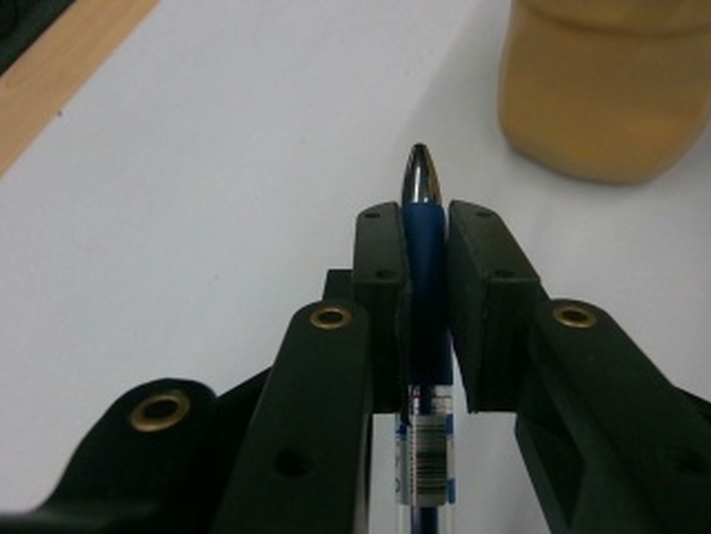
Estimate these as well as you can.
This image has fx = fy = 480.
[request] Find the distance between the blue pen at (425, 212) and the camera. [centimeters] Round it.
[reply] About 10 cm from the camera.
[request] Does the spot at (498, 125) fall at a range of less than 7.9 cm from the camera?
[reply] No
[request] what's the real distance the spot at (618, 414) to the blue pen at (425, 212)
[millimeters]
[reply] ~54 mm
